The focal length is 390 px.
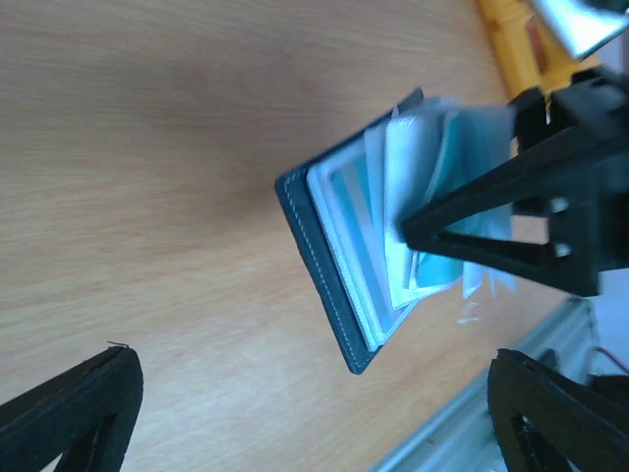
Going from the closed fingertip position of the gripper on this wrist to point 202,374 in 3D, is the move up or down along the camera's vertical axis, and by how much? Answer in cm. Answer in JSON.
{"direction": "down", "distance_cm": 5.8}

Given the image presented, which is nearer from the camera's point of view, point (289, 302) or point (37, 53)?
point (37, 53)

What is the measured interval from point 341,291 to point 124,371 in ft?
0.34

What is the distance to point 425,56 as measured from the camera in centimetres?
44.0

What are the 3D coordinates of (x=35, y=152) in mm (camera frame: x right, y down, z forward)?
(-145, -42, 201)

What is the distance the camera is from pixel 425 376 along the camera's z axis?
0.40 metres

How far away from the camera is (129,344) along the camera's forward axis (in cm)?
22.3

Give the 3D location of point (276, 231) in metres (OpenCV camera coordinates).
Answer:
(-0.026, -0.001, 0.294)

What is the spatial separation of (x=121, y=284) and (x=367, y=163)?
15.7cm

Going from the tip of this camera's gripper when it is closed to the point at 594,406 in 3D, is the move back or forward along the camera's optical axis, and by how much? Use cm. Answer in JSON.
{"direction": "back", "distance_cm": 3.1}

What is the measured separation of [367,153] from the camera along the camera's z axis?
6.62 inches

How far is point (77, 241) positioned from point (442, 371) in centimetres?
37.3

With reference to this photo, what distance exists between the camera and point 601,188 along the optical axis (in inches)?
5.04

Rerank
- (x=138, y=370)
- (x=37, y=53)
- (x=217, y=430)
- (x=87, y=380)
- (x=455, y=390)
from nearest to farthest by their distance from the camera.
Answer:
(x=87, y=380) → (x=138, y=370) → (x=37, y=53) → (x=217, y=430) → (x=455, y=390)

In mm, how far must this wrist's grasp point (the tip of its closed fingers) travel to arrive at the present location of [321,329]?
225

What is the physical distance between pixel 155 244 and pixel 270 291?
0.09 m

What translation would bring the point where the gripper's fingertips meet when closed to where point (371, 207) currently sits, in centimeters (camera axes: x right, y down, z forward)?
(2.7, -4.5, 8.0)

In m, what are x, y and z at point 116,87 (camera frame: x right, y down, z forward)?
(-0.117, -0.087, 0.229)

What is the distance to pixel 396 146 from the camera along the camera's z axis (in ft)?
0.54

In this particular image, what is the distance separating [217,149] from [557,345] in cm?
63.4

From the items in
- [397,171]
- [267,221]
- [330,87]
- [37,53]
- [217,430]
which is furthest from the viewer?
[330,87]

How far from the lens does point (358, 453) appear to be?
331 millimetres

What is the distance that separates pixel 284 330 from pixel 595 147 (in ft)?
0.74

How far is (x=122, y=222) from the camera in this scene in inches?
8.87

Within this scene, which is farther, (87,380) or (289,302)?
(289,302)

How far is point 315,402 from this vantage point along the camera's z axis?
306 millimetres

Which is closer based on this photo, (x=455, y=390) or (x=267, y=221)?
(x=267, y=221)
